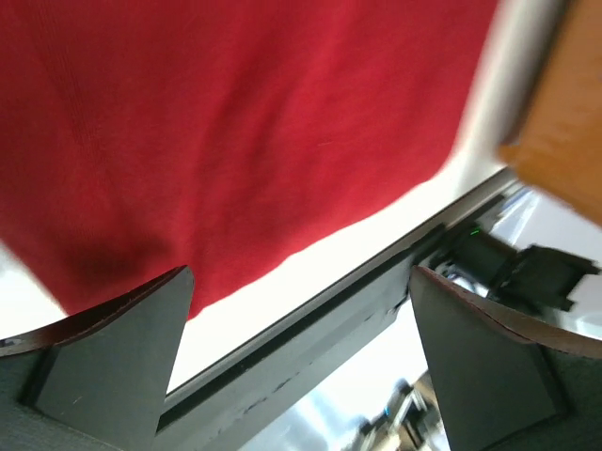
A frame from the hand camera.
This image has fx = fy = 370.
i need the depth for point (39, 171)
Use centimetres. Return JSON.
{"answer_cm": 9.9}
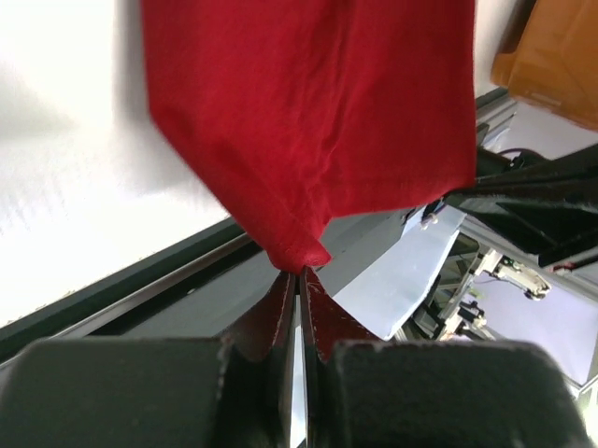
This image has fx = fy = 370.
i need the depth for point (451, 317)
Use centimetres. Return JSON.
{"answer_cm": 248.7}
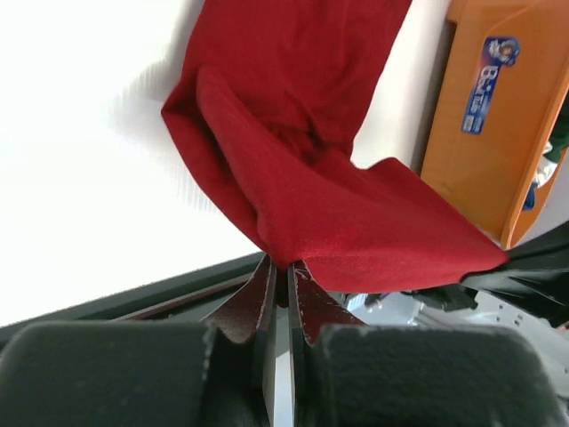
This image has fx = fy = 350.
i need the depth for point (46, 164)
Use centimetres. Return JSON.
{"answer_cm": 20.0}
